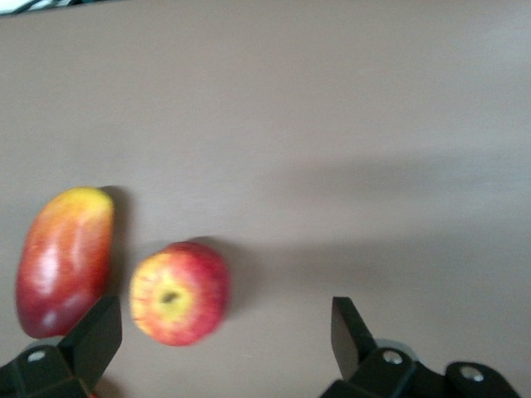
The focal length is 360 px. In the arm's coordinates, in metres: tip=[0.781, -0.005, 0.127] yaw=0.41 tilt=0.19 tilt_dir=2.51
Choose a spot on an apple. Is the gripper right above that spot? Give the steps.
Apple: pixel (178, 301)
Where the gripper would land: (252, 268)
Error right in the picture: about -0.043 m
Error up in the picture: about -0.012 m
Picture right, in the arm's axes = (cos(yaw), sin(yaw)) = (cos(0.41), sin(0.41)) = (0.917, 0.399)
Picture up, in the arm's axes = (-sin(yaw), cos(yaw)) = (-0.399, 0.917)
Move = error right * picture right + error up * picture up = -0.043 * (0.917, 0.399) + (-0.012) * (-0.399, 0.917) = (-0.035, -0.028) m
Goal = tip + move = (0.781, -0.005) + (-0.035, -0.028) = (0.746, -0.033) m
Length of the move = sqrt((-0.035)^2 + (-0.028)^2) = 0.045 m
Lined up (within 0.02 m)? 0.045 >= 0.02, so no
